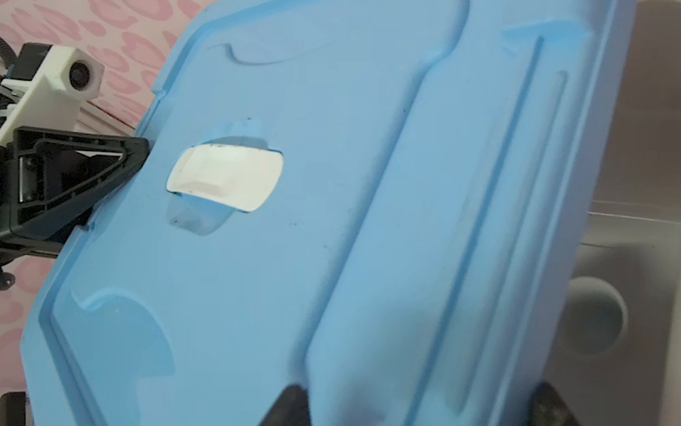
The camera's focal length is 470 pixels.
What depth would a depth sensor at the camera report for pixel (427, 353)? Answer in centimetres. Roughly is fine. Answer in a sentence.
From the look of it, pixel (427, 353) is 10cm from the camera.
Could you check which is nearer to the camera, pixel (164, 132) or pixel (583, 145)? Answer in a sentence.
For pixel (164, 132) versus pixel (583, 145), closer to the camera is pixel (583, 145).
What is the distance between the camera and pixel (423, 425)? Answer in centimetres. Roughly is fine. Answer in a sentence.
Pixel (423, 425) is at a depth of 9cm.
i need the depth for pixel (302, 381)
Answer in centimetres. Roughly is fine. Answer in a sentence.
In camera coordinates, pixel (302, 381) has a depth of 13cm.
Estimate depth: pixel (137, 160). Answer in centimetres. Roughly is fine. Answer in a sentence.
The z-distance from the camera to pixel (137, 160) is 31cm.
